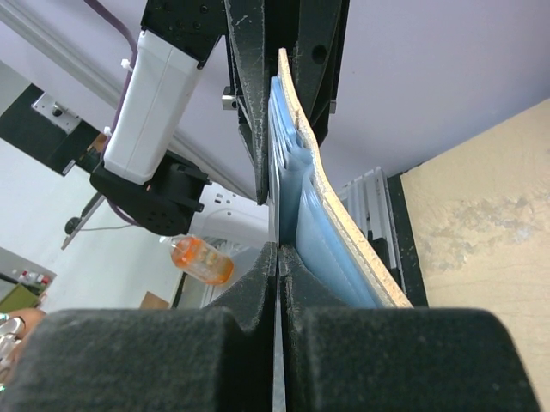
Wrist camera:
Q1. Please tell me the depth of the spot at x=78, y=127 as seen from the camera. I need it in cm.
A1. 105.0 centimetres.

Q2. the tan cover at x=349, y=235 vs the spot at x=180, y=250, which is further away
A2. The spot at x=180, y=250.

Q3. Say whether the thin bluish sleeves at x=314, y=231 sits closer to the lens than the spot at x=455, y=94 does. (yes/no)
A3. Yes.

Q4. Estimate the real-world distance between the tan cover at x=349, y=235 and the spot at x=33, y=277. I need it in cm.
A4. 278.2 centimetres.

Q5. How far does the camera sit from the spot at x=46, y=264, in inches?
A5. 91.4 inches.

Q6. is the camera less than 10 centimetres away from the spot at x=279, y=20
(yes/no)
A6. No.

